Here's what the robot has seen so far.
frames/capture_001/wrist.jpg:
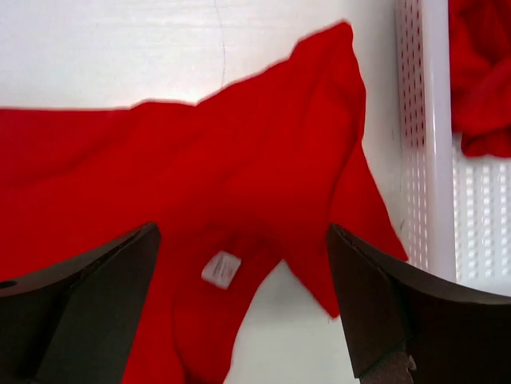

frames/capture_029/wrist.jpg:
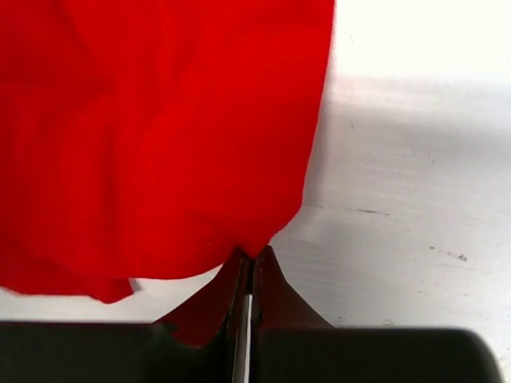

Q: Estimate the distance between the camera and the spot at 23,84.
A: 16.7 centimeters.
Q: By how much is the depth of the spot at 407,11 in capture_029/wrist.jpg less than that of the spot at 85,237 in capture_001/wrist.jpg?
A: 12.1 centimeters.
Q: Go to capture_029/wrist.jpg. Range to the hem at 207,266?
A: 17.1 centimeters.
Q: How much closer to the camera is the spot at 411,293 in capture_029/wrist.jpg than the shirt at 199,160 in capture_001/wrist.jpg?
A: 9.4 centimeters.
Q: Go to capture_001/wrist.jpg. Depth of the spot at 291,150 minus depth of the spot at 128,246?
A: 14.5 centimeters.
